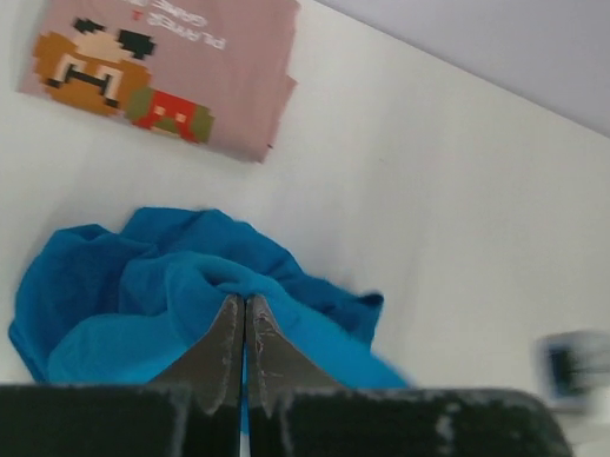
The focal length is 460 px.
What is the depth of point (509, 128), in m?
0.586
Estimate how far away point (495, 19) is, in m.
0.518
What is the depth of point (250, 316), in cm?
12.2
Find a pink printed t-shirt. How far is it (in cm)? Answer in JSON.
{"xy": [165, 52], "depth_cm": 45.1}
